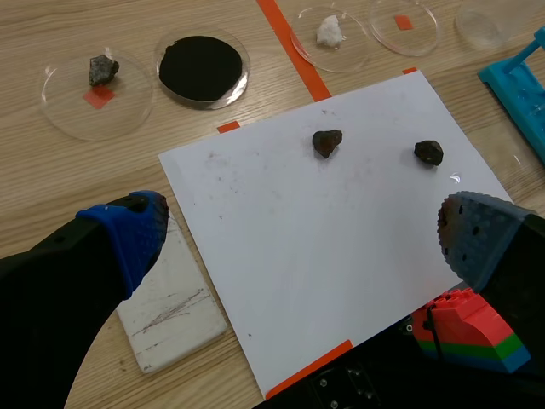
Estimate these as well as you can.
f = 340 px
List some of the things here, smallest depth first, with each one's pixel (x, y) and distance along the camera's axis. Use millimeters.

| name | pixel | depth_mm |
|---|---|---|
| red toy brick | [462, 317] | 248 |
| gray rock | [102, 70] | 282 |
| clear petri dish | [80, 112] | 285 |
| white paper sheet | [313, 227] | 289 |
| dark brown rock | [324, 142] | 304 |
| black powder | [198, 68] | 320 |
| clear petri dish | [238, 89] | 321 |
| dark brown rock | [430, 152] | 321 |
| white rock | [329, 34] | 351 |
| clear petri dish | [352, 52] | 366 |
| blue plastic stand | [522, 95] | 374 |
| clear petri dish | [406, 27] | 396 |
| clear petri dish | [476, 23] | 414 |
| clear plastic cup | [482, 23] | 415 |

